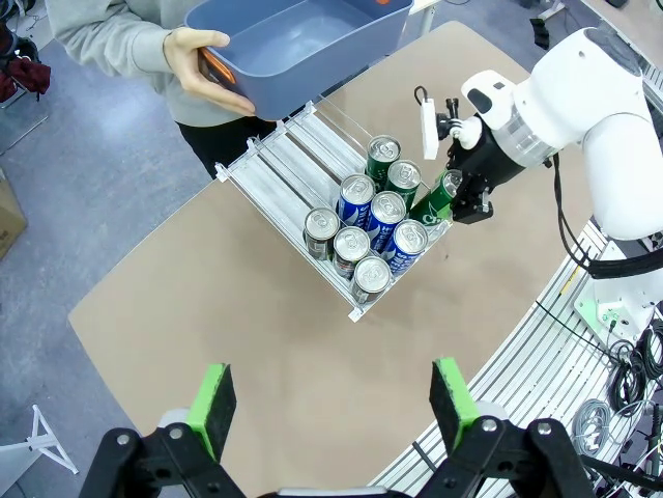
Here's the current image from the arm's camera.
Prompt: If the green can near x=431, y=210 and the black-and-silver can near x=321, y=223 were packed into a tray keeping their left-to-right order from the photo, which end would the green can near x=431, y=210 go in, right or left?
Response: right

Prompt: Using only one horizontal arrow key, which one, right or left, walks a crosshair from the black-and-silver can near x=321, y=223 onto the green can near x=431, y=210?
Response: right

